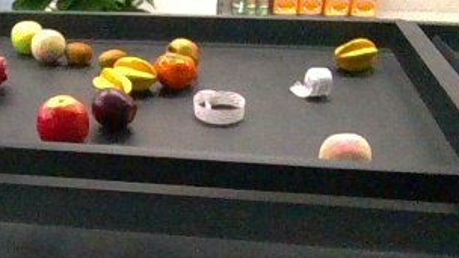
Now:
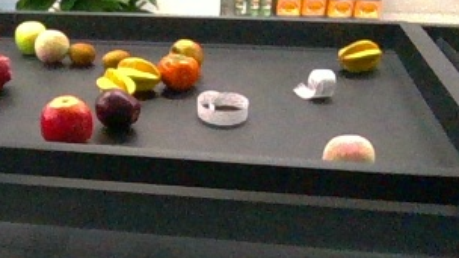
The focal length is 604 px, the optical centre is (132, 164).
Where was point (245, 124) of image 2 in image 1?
[241, 123]
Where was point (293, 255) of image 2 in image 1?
[290, 254]
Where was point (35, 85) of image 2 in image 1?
[31, 84]
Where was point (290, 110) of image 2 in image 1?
[287, 109]
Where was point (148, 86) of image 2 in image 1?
[144, 85]
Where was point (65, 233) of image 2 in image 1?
[62, 232]
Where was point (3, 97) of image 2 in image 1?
out of view
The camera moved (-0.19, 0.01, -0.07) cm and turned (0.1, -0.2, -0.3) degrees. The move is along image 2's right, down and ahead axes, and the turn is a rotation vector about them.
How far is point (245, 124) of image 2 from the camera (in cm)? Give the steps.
In image 1: (241, 123)
Lens distortion: small
With the camera's turn undone = (241, 123) rotated by (-0.1, 0.2, 0.3) degrees = (243, 125)
Disparity in x = 243 − 245 = -2 px, too small to triangulate
Estimated depth ≈ 114.3 cm
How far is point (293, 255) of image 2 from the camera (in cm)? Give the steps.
In image 1: (290, 254)
Lens distortion: small
With the camera's turn undone = (290, 254) rotated by (-0.1, 0.2, 0.3) degrees = (292, 256)
Disparity in x = 292 − 293 = -1 px, too small to triangulate
Estimated depth ≈ 80.5 cm
